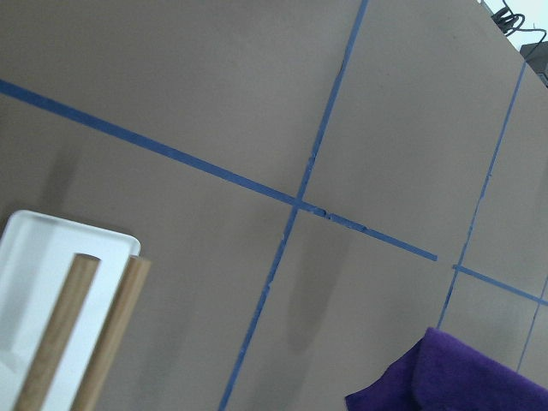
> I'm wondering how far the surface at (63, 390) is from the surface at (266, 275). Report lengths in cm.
23.1 cm
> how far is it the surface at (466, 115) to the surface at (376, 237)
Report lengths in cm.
27.0 cm
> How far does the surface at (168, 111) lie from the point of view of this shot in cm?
37.7 cm
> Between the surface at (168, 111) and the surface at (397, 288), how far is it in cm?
43.9 cm
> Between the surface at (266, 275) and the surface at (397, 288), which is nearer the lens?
the surface at (266, 275)
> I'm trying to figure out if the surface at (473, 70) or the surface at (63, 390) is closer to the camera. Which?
the surface at (63, 390)
